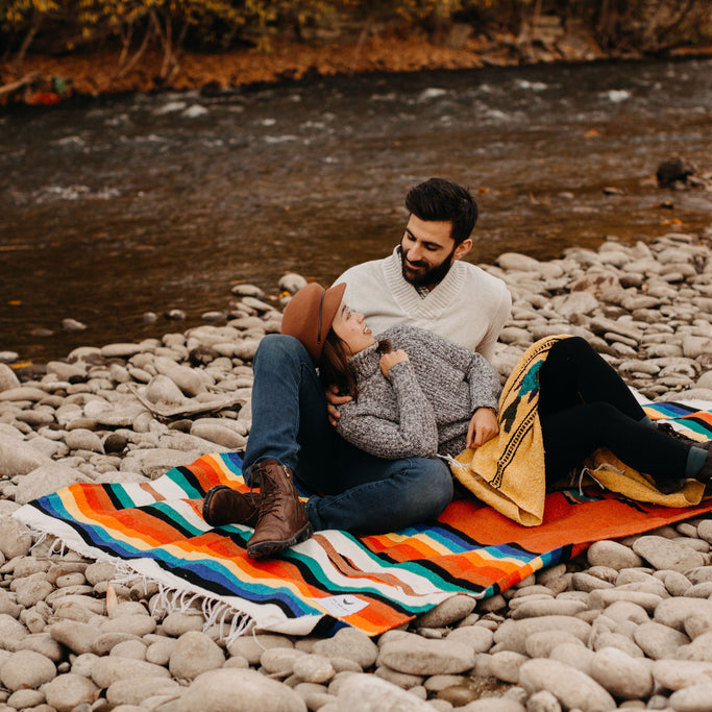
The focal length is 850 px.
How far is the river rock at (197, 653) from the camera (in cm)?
225.6
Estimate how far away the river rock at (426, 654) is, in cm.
220.7
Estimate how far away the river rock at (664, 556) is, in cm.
272.9
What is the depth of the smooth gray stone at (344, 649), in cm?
228.9
